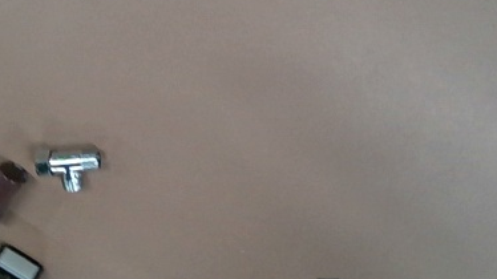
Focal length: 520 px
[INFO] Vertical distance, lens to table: 454 mm
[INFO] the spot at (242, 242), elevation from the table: 0 mm
